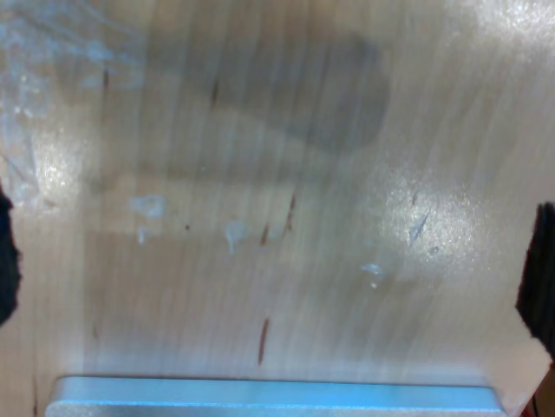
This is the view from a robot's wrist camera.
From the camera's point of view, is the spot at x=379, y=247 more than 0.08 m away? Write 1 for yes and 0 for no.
1
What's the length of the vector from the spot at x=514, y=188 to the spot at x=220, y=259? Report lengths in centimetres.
I'd say 7.5 cm.
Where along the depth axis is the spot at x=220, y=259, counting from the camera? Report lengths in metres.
Looks like 0.135 m.
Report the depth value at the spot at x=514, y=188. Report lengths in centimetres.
About 13.1 cm from the camera.
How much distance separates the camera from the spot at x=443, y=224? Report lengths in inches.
It's about 5.3 in away.
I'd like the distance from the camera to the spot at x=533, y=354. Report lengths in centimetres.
I'd estimate 16.5 cm.
